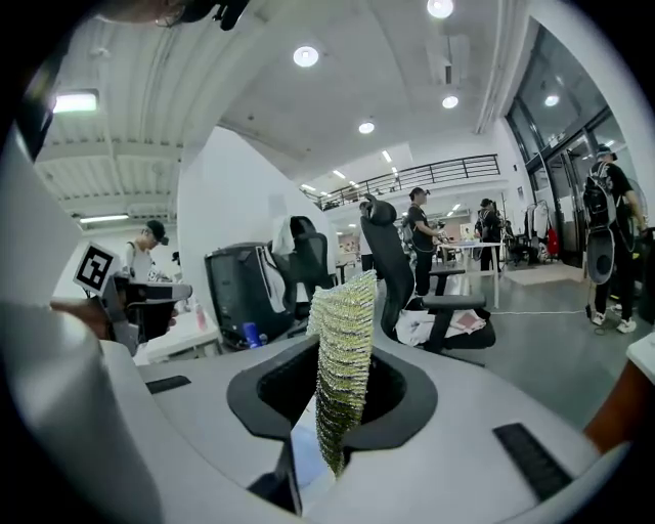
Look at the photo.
how far is the point at (346, 162) from the point at (369, 231) in real life
Measure in feet. Answer in JSON.
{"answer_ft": 21}

The point at (209, 193) and the point at (369, 231): which is further from the camera? Answer in JSON.
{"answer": "point at (209, 193)"}

The point at (346, 162) is how far from the camera? Measure in feet. Answer in JSON.
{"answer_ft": 19}

Which of these two is further from the camera: the point at (464, 157), the point at (199, 324)? Answer in JSON.
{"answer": "point at (464, 157)"}

Judging from the image, how far is the point at (420, 165) from the point at (209, 193)? Measure in feet. Answer in JSON.
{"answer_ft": 20}

